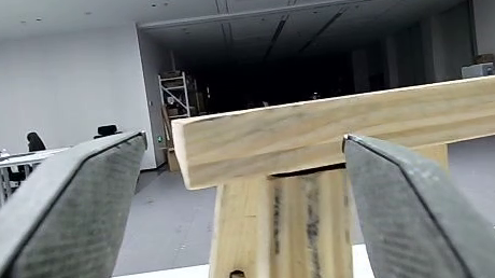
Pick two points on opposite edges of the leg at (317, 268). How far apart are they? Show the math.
Physical span ≈ 3.8 cm
Edge pixels: (258, 268), (351, 268)
Span in the image = 351 - 258 = 93 px
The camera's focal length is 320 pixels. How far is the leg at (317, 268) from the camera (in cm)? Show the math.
Depth = focal length · physical span / span in the image = 320 · 3.8 / 93 = 13.1 cm
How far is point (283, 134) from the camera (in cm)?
13.0
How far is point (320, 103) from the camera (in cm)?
13.0
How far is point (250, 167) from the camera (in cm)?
12.7
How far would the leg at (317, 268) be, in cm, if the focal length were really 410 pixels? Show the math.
Depth = focal length · physical span / span in the image = 410 · 3.8 / 93 = 16.8 cm
